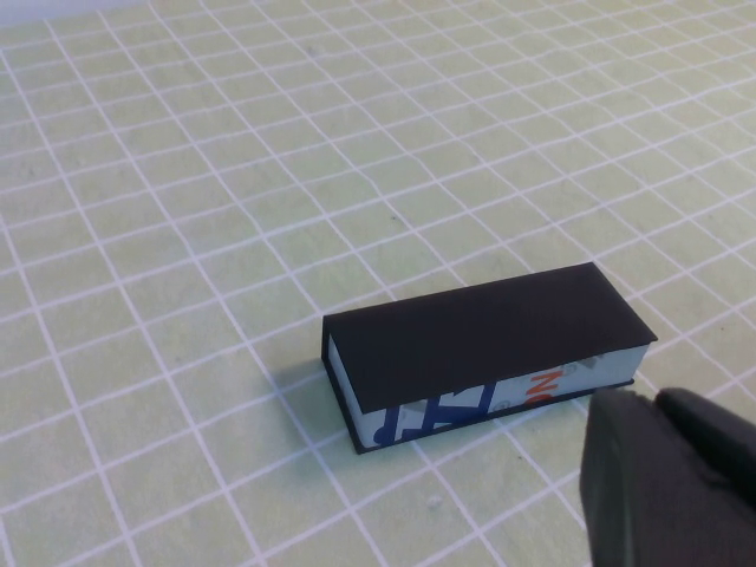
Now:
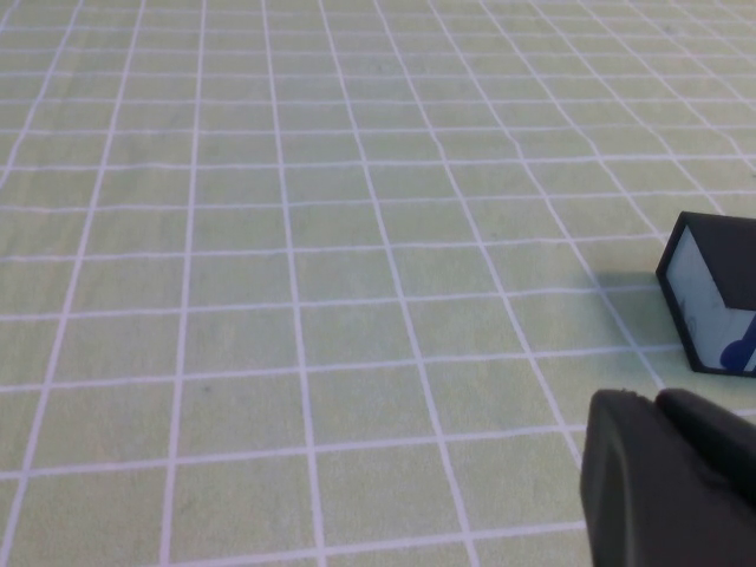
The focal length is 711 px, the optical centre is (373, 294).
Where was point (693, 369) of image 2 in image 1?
[358, 452]
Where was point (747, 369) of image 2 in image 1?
[396, 439]
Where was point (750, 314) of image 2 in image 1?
[383, 411]
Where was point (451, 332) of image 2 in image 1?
[152, 490]
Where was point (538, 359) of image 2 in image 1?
[232, 491]
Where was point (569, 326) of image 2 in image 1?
[256, 443]
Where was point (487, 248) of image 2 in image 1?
[173, 378]
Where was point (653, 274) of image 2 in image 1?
[320, 359]
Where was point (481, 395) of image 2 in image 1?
[187, 550]
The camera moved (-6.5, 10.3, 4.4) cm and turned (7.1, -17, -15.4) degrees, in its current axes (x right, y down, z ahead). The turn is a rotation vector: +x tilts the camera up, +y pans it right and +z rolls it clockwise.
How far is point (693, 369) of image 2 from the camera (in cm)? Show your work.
In image 1: (358, 452)
Lens distortion: small
Corrected for the turn = (358, 452) rotated by (-7.1, 17, 15.4) degrees = (517, 572)
Disparity in y = 572 − 369 = 203 px
Pixels from centre = 572 − 294 = 278 px
Depth = (focal length × move down − pixels from centre × move ahead) ÷ disparity = (711 × 10.3 − 278 × 4.4) ÷ 203 = (7323.3 − 1223.2) ÷ 203 = 6100.1 ÷ 203 = 30.0 cm
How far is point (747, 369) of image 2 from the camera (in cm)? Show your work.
In image 1: (396, 439)
Lens distortion: small
Corrected for the turn = (396, 439) rotated by (-7.1, 17, 15.4) degrees = (561, 573)
Disparity in y = 573 − 369 = 204 px
Pixels from centre = 573 − 294 = 279 px
Depth = (focal length × move down − pixels from centre × move ahead) ÷ disparity = (711 × 10.3 − 279 × 4.4) ÷ 204 = (7323.3 − 1227.6) ÷ 204 = 6095.7 ÷ 204 = 29.9 cm
